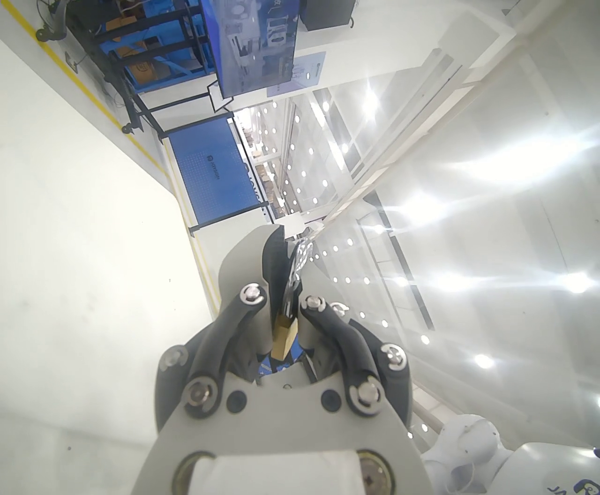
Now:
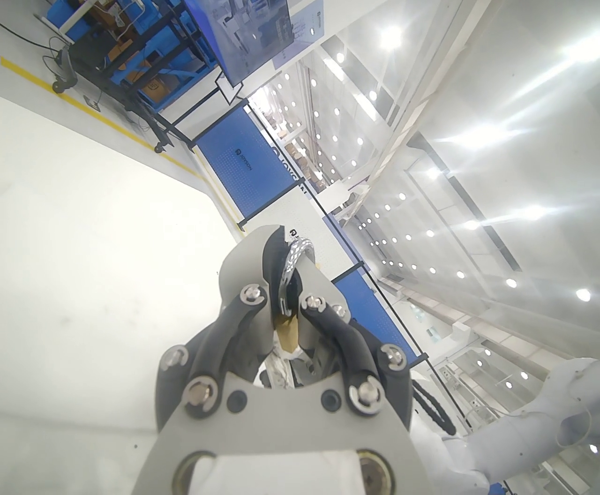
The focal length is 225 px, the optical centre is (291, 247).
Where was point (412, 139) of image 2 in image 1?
[368, 195]
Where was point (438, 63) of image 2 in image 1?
[402, 140]
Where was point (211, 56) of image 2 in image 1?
[211, 63]
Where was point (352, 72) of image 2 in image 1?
[332, 123]
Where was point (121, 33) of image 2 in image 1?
[127, 7]
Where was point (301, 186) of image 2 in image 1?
[263, 208]
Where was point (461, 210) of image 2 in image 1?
[395, 266]
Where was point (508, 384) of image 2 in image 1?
[410, 433]
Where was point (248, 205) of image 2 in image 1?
[206, 212]
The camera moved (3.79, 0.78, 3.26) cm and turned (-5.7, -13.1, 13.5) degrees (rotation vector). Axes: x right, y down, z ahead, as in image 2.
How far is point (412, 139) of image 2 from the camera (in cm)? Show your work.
Same point in image 1: (368, 195)
Lens distortion: small
Corrected for the turn = (368, 195) rotated by (5.7, 13.1, -13.5) degrees = (415, 138)
Shift in x = 415 - 412 = 3 px, too small to triangulate
Estimated depth ≈ 469.1 cm
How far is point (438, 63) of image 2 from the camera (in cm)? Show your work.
Same point in image 1: (402, 140)
Lens distortion: too large to triangulate
Estimated depth ≈ 323.9 cm
